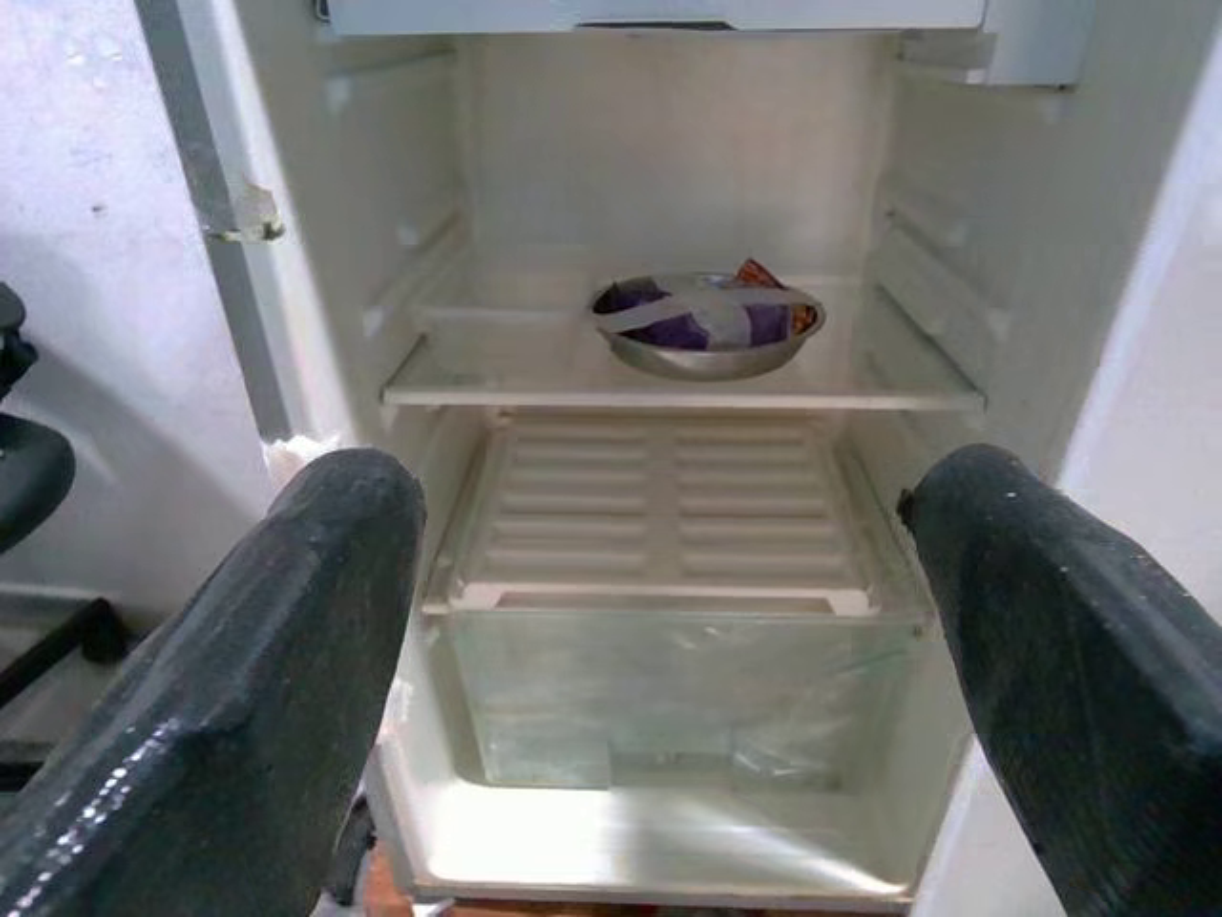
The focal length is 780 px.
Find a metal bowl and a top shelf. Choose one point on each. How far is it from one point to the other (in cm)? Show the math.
Metal bowl: pixel (707, 319), depth ≈ 51.2 cm
Top shelf: pixel (518, 375), depth ≈ 51.2 cm
Gap across the image ≈ 13.0 cm
Depth gap = 51.2 - 51.2 = 0.0 cm
Straight-line distance = sqrt(gap across the image^2 + depth gap^2) = sqrt(13.0^2 + 0.0^2) = 13.0 cm
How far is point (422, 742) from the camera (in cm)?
61.2
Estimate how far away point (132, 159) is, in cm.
81.3
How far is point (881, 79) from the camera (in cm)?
61.0
